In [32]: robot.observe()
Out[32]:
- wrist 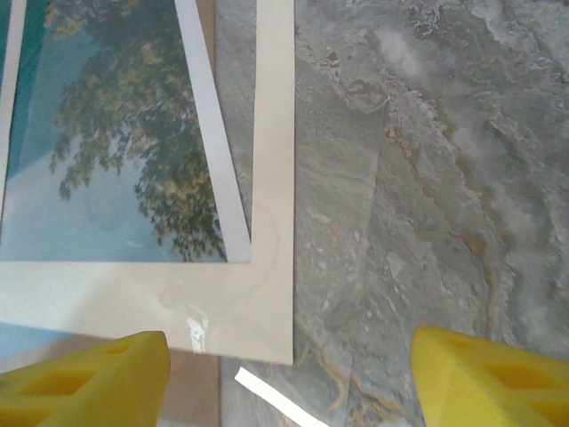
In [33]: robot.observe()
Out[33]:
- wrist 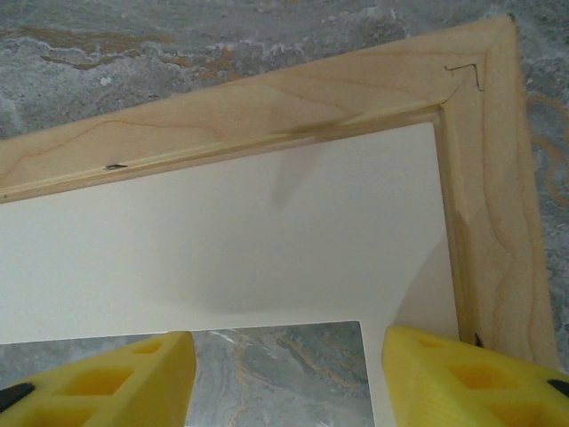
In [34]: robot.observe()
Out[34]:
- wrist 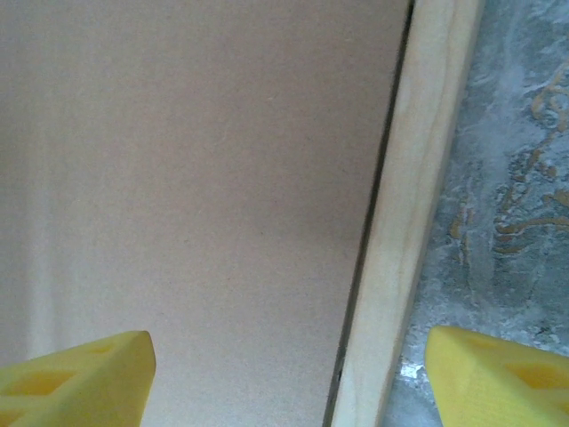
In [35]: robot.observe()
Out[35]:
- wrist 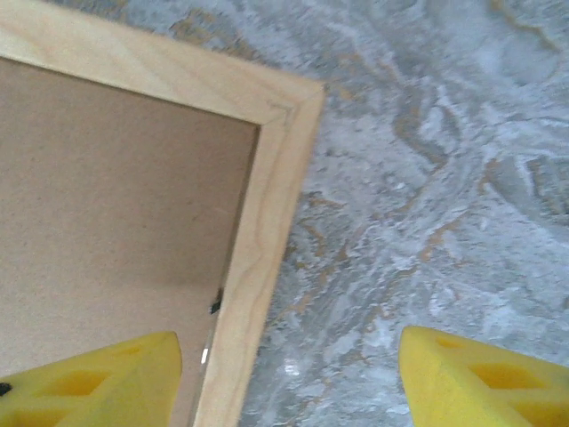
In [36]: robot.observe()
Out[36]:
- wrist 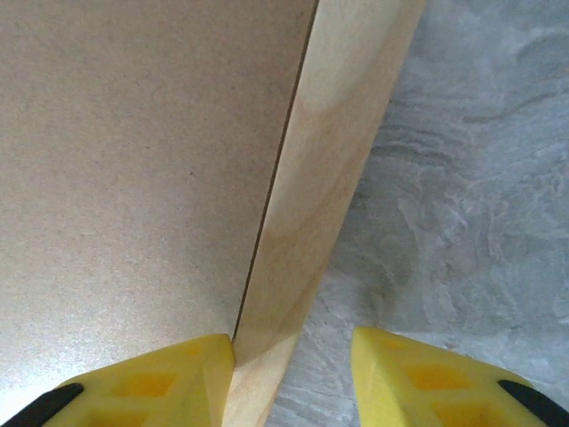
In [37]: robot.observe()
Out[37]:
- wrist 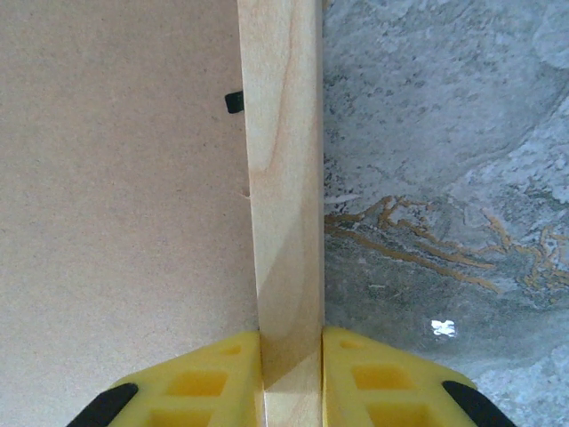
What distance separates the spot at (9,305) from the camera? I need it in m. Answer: 0.120 meters.
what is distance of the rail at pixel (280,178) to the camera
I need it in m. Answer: 0.077 meters.
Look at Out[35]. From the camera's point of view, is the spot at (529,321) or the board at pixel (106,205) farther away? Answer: The spot at (529,321).
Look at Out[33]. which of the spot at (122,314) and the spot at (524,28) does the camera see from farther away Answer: The spot at (122,314).
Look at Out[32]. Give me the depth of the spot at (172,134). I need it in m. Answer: 0.226 meters.
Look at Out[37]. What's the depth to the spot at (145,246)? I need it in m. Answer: 0.103 meters.
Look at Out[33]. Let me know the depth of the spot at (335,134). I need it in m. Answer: 0.093 meters.
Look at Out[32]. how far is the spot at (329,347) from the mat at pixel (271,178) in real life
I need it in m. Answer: 0.091 meters.
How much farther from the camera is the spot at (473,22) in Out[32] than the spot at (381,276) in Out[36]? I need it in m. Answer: 0.064 meters.
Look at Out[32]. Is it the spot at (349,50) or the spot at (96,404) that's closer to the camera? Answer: The spot at (96,404).
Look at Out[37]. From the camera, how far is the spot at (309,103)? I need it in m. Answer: 0.073 meters.
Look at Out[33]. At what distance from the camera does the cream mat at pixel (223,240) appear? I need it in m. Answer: 0.102 meters.
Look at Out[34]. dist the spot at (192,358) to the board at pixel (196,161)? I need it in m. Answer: 0.098 meters.
